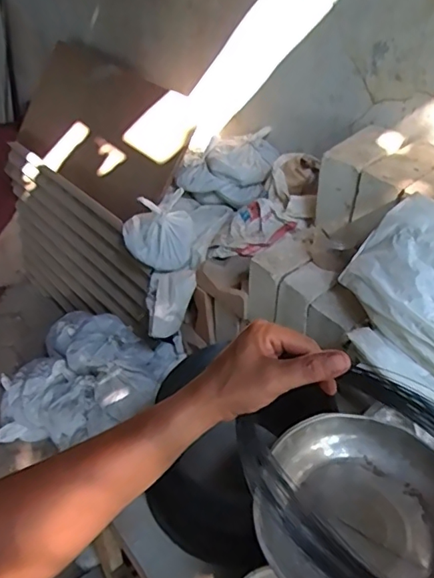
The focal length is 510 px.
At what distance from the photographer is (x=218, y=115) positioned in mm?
1661

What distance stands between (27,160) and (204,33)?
79.6cm

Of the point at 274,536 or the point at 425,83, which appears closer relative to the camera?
the point at 274,536

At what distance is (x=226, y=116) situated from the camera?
165.7cm

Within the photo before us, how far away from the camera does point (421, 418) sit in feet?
1.387

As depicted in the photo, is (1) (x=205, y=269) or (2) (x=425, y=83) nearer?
(2) (x=425, y=83)

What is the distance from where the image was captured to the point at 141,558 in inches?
33.51

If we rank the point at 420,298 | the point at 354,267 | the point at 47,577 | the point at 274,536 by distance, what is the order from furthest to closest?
the point at 354,267
the point at 420,298
the point at 274,536
the point at 47,577

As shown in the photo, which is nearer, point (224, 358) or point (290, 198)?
point (224, 358)

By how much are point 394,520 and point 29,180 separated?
1732mm

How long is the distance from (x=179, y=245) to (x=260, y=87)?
544 millimetres

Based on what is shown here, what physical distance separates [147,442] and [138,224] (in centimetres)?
106.5

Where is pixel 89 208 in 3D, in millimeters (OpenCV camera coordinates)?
(-433, -273, 1688)

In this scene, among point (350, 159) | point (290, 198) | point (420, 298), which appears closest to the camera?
point (420, 298)

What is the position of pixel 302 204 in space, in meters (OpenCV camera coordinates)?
(0.222, -0.221, 1.334)

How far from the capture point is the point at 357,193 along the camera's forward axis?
44.64 inches

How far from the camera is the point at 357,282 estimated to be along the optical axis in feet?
3.290

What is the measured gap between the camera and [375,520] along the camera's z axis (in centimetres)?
61.2

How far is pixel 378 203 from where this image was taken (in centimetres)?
109.7

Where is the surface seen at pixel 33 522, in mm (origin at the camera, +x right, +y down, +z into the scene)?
(-141, 179, 387)

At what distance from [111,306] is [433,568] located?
1.396m

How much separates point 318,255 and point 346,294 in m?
0.123

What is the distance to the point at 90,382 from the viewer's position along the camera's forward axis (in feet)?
5.008
